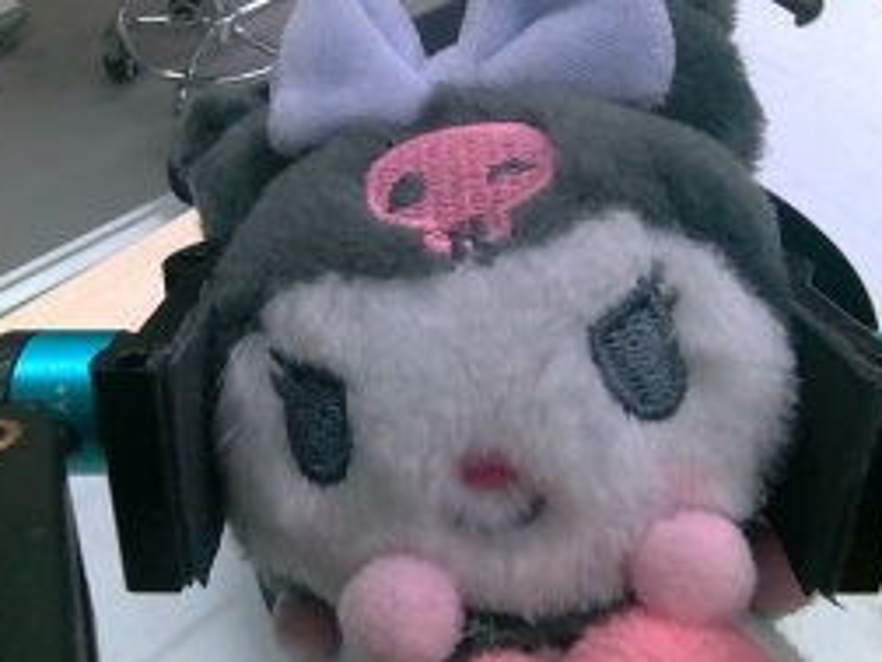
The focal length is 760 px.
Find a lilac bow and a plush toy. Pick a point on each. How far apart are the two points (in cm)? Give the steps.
Lilac bow: at (565, 26), depth ≈ 8.9 cm
Plush toy: at (498, 292), depth ≈ 7.4 cm
Gap across the image ≈ 3.3 cm
Depth gap = 8.9 - 7.4 = 1.5 cm
Straight-line distance = sqrt(gap across the image^2 + depth gap^2) = sqrt(3.3^2 + 1.5^2) = 3.6 cm
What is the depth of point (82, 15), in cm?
138.4
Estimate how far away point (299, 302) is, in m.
0.079
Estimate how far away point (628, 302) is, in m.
0.075
